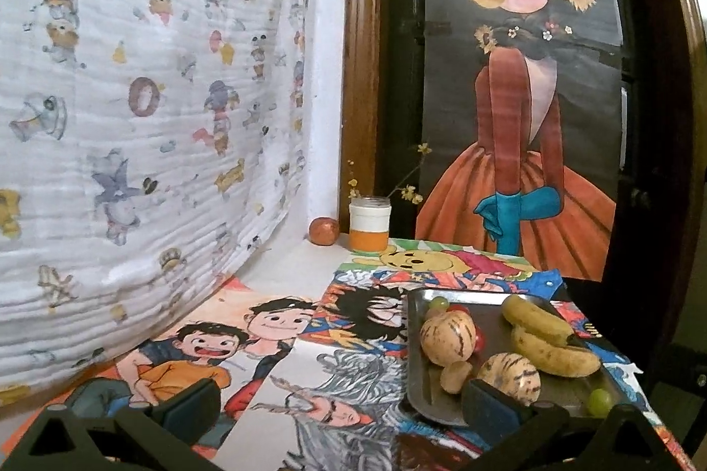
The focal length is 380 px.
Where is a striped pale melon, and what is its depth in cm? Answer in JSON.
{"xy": [446, 336], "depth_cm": 32.8}
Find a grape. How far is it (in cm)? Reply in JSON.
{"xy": [599, 405], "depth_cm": 25.2}
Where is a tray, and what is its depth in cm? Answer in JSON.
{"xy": [440, 407], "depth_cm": 27.8}
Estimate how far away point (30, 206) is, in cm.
17.6
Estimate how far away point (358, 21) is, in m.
0.693
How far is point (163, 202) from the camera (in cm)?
30.9
